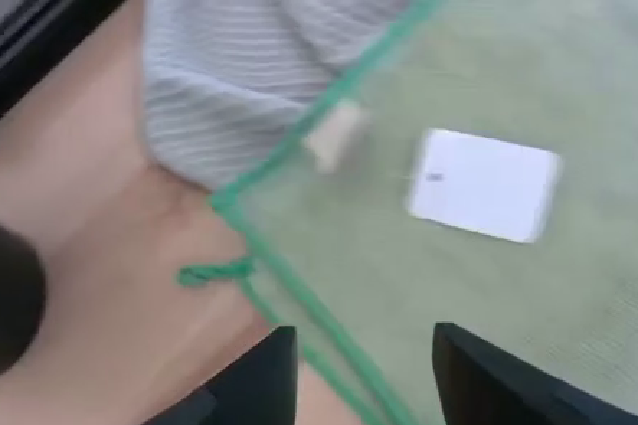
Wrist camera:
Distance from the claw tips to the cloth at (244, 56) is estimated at 17.4cm.
